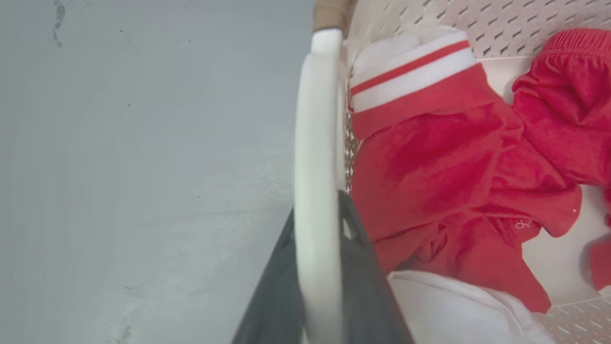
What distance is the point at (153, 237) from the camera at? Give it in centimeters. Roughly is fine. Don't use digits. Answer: twenty-eight centimetres
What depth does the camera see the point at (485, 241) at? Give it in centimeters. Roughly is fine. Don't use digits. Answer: twenty centimetres
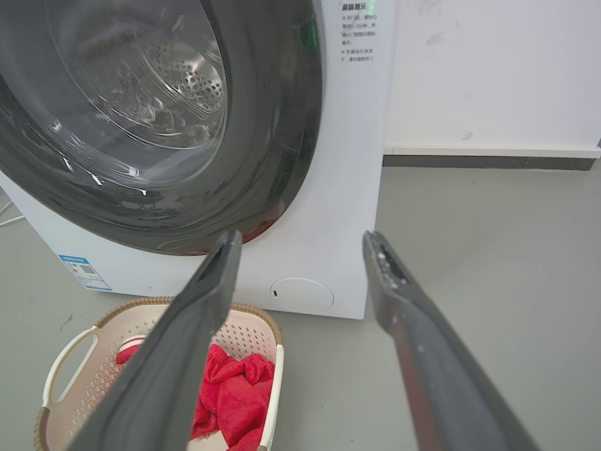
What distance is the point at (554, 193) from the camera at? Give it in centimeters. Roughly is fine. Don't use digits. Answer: eighty-three centimetres
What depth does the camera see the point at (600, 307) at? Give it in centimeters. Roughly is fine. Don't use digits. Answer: fifty-eight centimetres
